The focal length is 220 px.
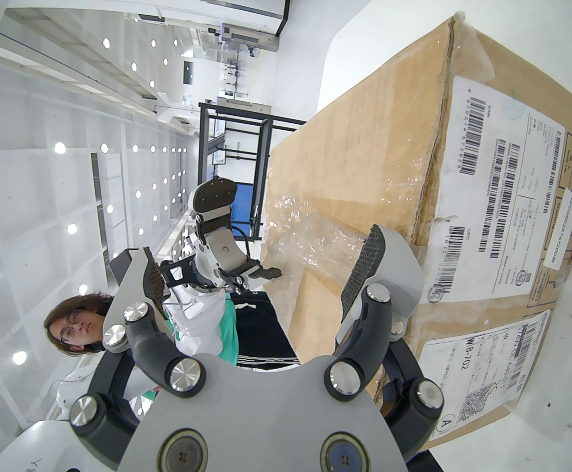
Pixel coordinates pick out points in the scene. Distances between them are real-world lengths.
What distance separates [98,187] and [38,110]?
181.0 centimetres

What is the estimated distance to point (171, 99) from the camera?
548.6 cm

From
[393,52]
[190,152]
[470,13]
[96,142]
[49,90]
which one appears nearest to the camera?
[470,13]

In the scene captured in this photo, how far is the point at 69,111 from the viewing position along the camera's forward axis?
387.6cm

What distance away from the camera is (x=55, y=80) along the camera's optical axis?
3507 millimetres

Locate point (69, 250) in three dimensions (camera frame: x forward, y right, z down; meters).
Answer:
(4.173, -4.032, 0.507)

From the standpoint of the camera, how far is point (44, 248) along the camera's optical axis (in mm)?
3679

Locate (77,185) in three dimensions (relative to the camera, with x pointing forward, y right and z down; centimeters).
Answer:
(423.8, -390.5, -78.2)

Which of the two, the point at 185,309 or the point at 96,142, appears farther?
the point at 96,142

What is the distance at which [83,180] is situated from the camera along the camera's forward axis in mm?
4355

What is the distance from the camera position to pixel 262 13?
3340mm

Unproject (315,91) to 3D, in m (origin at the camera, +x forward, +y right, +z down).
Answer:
(2.320, 0.465, -1.457)

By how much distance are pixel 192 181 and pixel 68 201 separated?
9.655 ft

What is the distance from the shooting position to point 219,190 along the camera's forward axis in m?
0.245

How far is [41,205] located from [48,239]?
24.85 inches

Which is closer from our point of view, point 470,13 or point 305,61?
point 470,13

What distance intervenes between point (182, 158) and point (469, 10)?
6820 millimetres

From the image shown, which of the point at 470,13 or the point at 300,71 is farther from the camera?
the point at 300,71

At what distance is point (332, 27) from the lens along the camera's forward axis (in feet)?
6.472

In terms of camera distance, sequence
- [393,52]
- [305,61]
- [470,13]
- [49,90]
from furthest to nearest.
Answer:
[49,90], [305,61], [393,52], [470,13]

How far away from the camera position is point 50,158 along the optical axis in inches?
143.13

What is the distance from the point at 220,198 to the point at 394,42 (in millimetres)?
359

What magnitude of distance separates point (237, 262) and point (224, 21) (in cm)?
489.8
